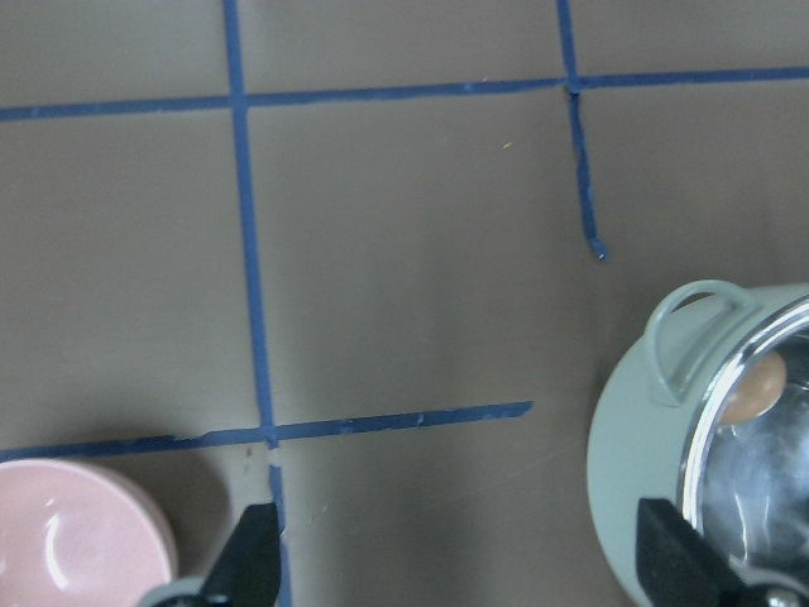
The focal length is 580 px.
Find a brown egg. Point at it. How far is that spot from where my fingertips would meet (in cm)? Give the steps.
Where the fingertips would meet: pixel (453, 515), depth ≈ 16.0 cm
Brown egg: pixel (760, 391), depth ≈ 35.6 cm
Forward = object depth - fingertip depth = 35.6 - 16.0 = 19.6 cm
Right of the fingertips ≈ 20.2 cm
Down from the fingertips ≈ -0.4 cm
Distance = √(forward² + right² + down²) = √(19.6² + 20.2² + (-0.4)²) = 28.1 cm
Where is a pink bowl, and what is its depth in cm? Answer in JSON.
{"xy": [85, 538], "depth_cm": 38.5}
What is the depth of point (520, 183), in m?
0.43
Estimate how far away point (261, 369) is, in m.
0.41
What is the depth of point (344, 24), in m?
0.43
